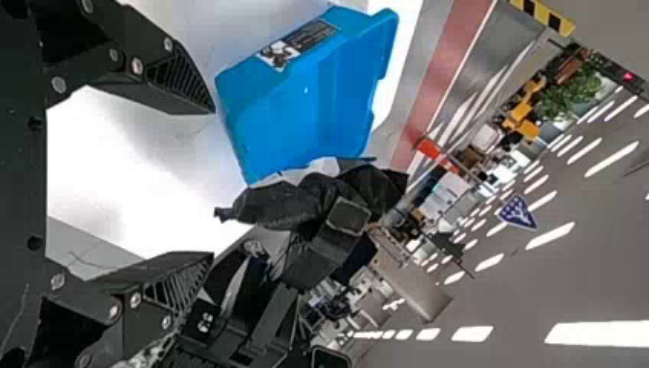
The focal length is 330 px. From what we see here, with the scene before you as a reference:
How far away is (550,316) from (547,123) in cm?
728.9

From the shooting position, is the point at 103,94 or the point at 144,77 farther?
the point at 103,94

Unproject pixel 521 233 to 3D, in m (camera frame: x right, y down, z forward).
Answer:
(3.885, 1.011, 6.513)

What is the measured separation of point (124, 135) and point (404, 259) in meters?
7.803

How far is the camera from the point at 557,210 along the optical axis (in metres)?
5.993

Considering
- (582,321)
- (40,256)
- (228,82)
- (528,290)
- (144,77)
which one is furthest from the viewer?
(528,290)

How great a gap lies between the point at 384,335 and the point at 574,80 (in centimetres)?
824.8

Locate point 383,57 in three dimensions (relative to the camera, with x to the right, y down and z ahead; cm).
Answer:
(7.6, -16.3, 42.9)

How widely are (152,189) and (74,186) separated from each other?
8.9cm

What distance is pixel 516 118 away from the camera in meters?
8.967

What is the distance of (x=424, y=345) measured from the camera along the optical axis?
236.03 inches

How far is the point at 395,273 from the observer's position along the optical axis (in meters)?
7.434

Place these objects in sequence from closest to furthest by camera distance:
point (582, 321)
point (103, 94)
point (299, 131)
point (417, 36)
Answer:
point (103, 94), point (299, 131), point (417, 36), point (582, 321)

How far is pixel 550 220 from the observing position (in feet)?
19.496

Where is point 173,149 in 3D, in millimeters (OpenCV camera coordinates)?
(-172, -38, 376)

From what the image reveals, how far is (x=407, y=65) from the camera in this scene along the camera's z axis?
8.977 ft

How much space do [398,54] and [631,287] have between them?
384.2 centimetres

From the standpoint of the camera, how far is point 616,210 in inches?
171.95

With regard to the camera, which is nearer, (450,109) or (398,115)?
(398,115)

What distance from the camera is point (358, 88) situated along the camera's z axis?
1.622 feet

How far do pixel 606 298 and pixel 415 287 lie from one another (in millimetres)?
4305

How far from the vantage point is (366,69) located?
0.459 meters
